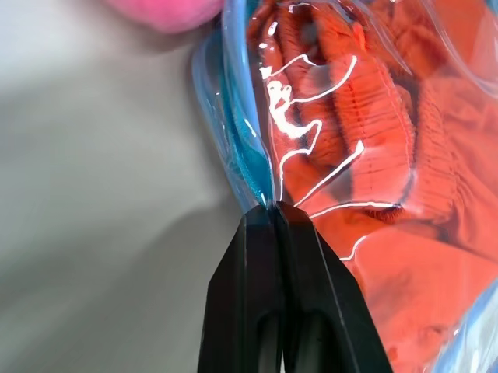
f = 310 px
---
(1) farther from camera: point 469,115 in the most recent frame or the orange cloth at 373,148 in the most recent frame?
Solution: Point 469,115 in the most recent frame.
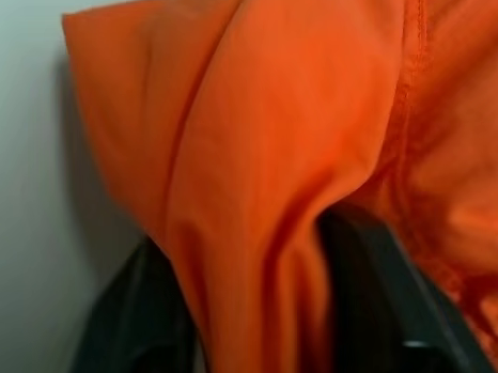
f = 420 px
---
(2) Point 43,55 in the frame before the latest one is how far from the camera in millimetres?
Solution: 91 millimeters.
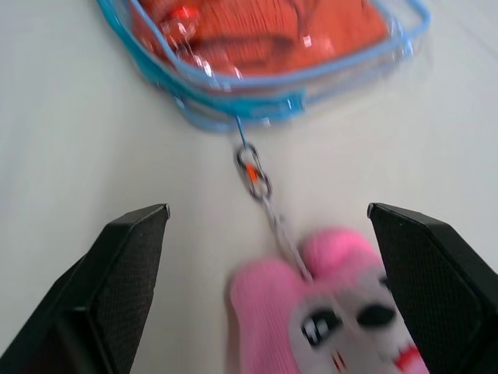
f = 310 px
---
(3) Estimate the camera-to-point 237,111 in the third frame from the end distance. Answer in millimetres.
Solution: 92 millimeters.
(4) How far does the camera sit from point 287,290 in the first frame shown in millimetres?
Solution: 64 millimeters.
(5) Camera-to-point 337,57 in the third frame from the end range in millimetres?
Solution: 112 millimeters.
